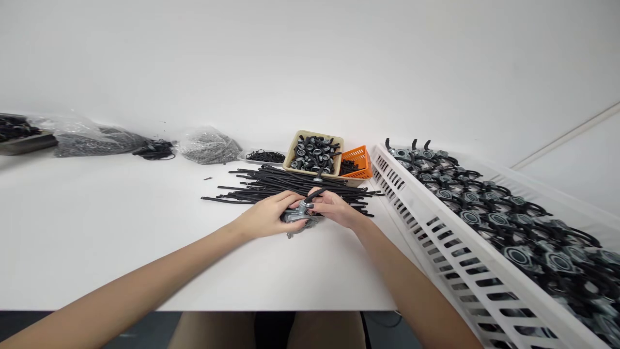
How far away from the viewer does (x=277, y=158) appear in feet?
1.697

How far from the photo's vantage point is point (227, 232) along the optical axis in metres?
0.236

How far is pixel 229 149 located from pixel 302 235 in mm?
391

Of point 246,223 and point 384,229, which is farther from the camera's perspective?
point 384,229

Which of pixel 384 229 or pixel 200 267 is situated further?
pixel 384 229

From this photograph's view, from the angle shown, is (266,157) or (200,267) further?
(266,157)

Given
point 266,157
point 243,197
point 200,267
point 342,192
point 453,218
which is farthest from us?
point 266,157

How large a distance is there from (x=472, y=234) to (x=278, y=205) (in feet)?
0.954

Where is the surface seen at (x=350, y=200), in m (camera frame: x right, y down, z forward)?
(0.093, 0.087, 0.385)

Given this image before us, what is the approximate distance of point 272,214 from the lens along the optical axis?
25.4 cm

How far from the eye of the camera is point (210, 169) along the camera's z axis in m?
0.444

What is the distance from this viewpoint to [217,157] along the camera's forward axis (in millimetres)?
449

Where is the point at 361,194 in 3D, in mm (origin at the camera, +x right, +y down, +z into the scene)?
(128, 72, 405)

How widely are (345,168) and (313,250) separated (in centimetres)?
30.8

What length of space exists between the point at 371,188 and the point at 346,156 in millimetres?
161

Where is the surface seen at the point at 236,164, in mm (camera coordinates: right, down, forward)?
(-242, -39, 480)

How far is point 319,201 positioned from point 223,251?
0.601 feet

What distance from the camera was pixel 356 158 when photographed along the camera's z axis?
52.3cm

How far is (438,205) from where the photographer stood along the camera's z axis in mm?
263

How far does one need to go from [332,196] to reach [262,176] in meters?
0.191

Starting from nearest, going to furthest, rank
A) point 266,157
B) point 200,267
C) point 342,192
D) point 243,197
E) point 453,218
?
point 200,267, point 453,218, point 243,197, point 342,192, point 266,157

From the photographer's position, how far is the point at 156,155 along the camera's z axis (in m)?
0.445

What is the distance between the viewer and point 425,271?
27.6 cm
